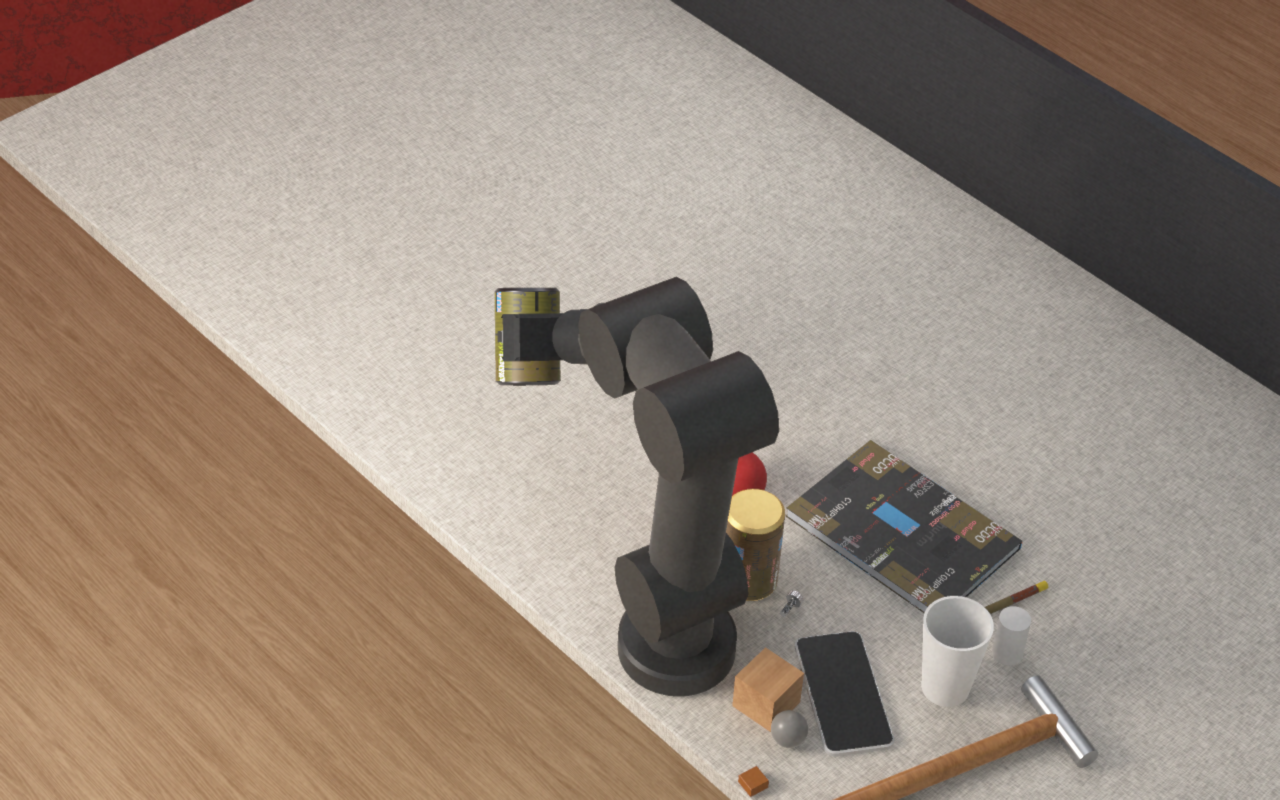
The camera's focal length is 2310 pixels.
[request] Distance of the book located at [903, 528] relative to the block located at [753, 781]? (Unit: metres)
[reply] 0.40
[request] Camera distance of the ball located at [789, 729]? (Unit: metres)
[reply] 2.43
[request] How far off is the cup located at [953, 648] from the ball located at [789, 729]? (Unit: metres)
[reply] 0.19
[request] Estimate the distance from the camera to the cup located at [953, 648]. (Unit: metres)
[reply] 2.42
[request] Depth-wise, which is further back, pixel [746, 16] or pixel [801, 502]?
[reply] pixel [746, 16]
